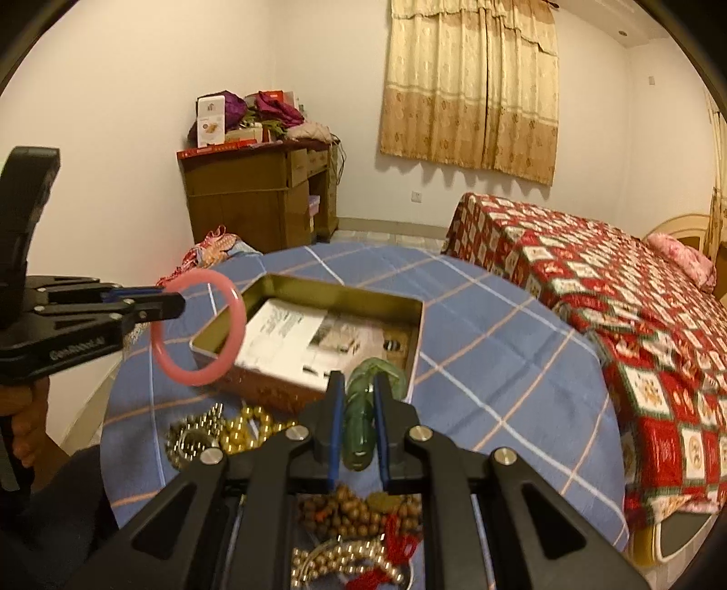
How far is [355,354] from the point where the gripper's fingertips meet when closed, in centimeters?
16.0

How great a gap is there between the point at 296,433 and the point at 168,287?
15.9cm

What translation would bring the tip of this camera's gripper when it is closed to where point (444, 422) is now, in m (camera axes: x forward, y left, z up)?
(0.090, -0.077, -0.062)

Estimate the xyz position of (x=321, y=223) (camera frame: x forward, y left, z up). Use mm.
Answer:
(2067, 255, 658)

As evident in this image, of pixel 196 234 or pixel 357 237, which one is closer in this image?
pixel 196 234

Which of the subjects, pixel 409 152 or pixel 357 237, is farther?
pixel 357 237

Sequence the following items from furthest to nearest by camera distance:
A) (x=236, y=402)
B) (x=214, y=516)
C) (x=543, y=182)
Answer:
(x=543, y=182)
(x=236, y=402)
(x=214, y=516)

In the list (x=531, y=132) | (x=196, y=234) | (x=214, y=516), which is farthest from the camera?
(x=531, y=132)

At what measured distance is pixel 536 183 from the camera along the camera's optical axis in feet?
6.101

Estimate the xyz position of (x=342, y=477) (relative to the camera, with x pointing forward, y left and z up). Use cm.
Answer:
(17.9, 0.9, -12.4)

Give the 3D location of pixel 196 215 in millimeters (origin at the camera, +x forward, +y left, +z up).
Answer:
(1241, 840, 498)

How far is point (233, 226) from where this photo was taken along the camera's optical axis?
4.131 feet

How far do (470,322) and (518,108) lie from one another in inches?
88.95

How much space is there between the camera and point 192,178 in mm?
1121

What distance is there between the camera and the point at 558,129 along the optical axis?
1500 mm

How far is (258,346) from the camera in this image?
291 mm

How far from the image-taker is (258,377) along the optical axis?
0.672 ft

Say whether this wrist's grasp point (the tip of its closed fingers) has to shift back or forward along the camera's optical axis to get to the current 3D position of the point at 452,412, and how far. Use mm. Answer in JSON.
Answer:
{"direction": "forward", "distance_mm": 99}

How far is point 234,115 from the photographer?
108.5 centimetres

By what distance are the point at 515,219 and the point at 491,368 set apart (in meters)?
0.837

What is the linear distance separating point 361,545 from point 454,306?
0.315 meters

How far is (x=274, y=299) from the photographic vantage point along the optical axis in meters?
0.356

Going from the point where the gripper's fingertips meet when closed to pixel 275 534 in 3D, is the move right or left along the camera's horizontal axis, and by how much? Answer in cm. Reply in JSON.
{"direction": "left", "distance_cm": 1.6}

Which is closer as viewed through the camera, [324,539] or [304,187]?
[324,539]

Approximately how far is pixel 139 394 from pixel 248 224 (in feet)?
3.904

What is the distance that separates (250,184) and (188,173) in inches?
15.01

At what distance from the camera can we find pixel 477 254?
106.5 centimetres
